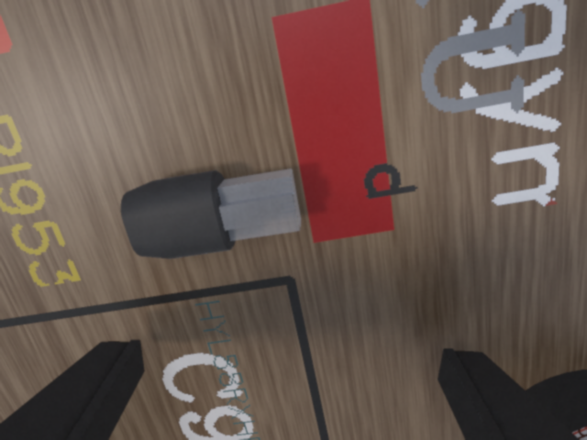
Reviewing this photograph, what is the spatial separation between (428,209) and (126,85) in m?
0.070

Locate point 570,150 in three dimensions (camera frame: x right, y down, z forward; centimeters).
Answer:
(5.8, -1.5, 8.1)

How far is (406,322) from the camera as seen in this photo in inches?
3.81

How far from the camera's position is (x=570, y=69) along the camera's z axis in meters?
0.075

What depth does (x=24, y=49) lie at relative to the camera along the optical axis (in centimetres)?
7.7

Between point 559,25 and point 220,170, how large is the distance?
72 mm

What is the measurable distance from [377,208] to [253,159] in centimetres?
3.0

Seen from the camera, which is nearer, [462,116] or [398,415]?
[462,116]

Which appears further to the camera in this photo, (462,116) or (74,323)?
(74,323)

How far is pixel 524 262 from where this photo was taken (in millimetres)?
90

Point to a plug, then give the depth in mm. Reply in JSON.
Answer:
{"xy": [207, 212], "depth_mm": 75}

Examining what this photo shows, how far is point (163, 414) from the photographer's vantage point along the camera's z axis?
0.361 ft

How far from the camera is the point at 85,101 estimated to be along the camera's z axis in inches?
3.17

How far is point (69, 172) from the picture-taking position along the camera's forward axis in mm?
86

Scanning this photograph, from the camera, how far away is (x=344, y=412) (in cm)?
10.8

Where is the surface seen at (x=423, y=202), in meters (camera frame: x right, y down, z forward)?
(0.029, -0.004, 0.086)
